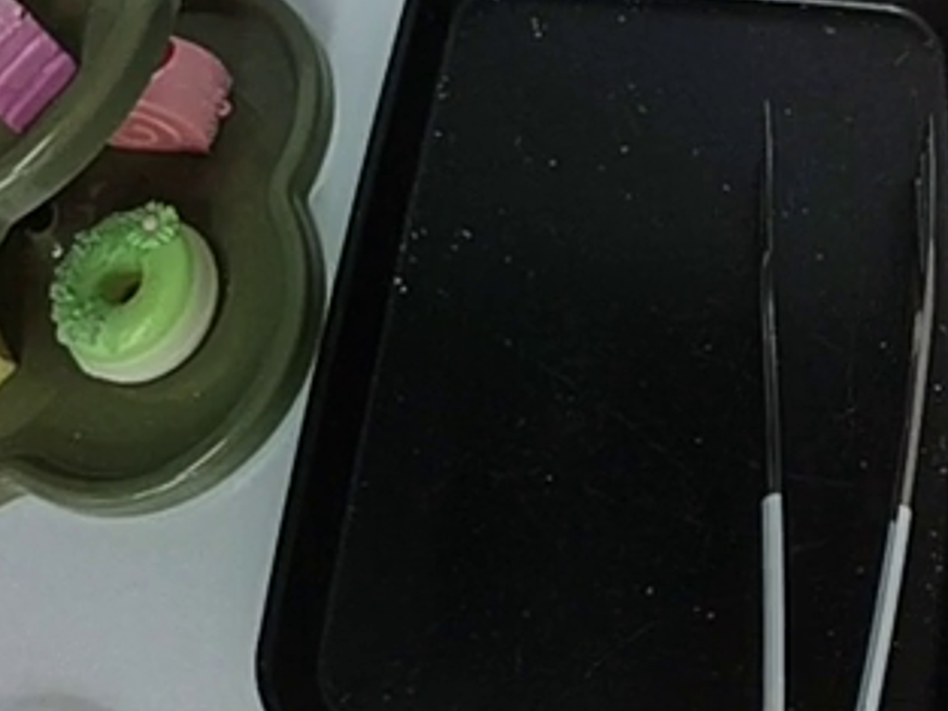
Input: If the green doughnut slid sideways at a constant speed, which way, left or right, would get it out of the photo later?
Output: right
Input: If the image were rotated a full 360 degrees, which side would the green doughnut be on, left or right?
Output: left
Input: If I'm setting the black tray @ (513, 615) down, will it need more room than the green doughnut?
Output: yes
